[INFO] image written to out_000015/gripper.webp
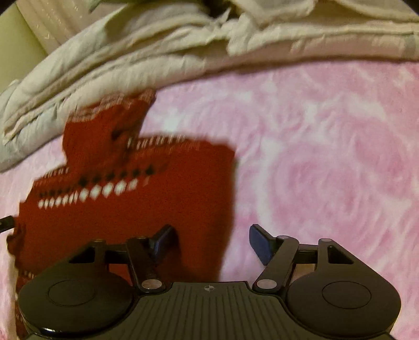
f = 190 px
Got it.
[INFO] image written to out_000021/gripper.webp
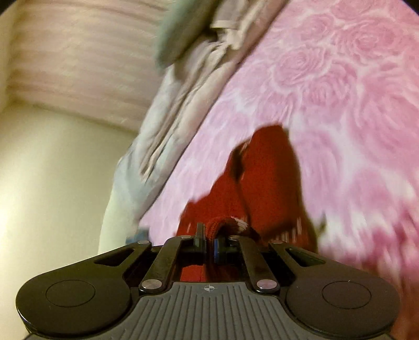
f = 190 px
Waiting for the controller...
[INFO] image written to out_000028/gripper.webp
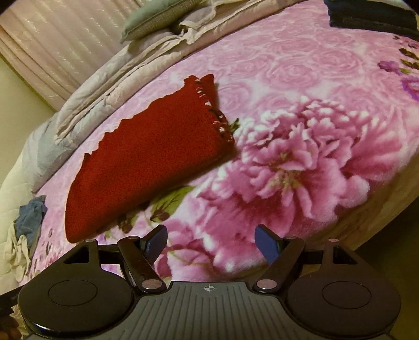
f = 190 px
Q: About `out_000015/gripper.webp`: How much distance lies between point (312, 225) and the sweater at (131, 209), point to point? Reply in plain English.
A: The distance is about 17.1 centimetres.
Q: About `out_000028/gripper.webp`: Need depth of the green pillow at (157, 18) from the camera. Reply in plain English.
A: About 55.4 centimetres.
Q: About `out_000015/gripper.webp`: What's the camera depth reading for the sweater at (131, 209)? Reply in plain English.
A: About 17.8 centimetres.
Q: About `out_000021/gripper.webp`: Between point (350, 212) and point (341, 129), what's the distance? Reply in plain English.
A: Approximately 11.9 centimetres.
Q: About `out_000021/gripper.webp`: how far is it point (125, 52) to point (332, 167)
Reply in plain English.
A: It comes to 194.0 centimetres.
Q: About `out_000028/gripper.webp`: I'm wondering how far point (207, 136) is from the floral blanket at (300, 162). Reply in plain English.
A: Around 14.1 centimetres, point to point.
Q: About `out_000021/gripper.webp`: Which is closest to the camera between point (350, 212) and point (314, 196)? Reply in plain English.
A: It's point (350, 212).
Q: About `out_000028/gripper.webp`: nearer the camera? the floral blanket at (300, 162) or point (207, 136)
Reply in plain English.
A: The floral blanket at (300, 162) is closer.
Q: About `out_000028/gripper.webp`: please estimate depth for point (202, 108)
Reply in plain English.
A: 32.4 centimetres.
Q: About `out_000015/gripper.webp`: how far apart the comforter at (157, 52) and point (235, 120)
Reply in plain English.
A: My estimate is 19.1 centimetres.
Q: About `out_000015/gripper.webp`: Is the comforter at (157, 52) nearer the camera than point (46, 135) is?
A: yes
